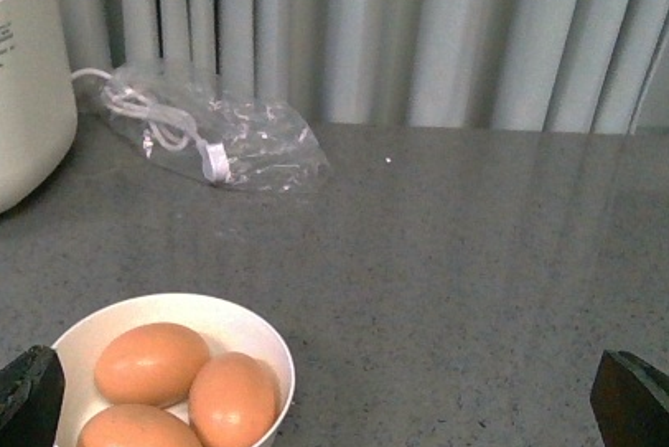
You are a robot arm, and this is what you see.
1. How far the fingers are from the orange-brown egg at x=150, y=365? (in mm)
234 mm.
